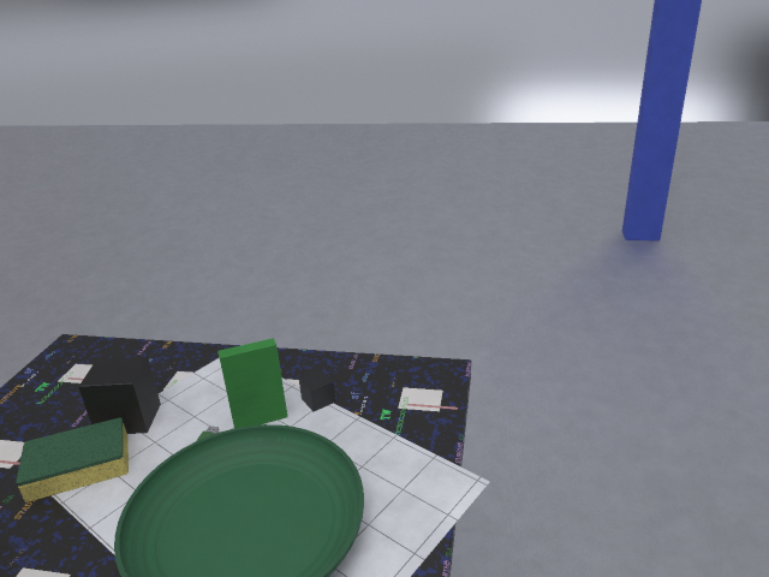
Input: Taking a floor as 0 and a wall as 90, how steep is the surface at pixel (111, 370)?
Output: 0 deg.
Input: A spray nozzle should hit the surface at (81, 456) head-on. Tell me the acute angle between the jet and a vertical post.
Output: 0 deg.
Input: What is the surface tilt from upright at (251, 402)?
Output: 0 deg.
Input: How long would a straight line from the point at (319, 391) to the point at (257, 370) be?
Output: 3 inches.
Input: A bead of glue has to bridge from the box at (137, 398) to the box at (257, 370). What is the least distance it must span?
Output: 4 inches.
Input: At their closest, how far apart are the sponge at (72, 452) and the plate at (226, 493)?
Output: 2 inches.
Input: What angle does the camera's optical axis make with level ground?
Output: 28 deg.
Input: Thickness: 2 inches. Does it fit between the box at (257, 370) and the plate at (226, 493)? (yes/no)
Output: No.
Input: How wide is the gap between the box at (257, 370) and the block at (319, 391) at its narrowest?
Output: 1 inch.
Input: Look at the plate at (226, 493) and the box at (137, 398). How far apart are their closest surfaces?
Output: 3 inches.
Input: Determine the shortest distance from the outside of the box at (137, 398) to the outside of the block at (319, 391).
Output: 7 inches.
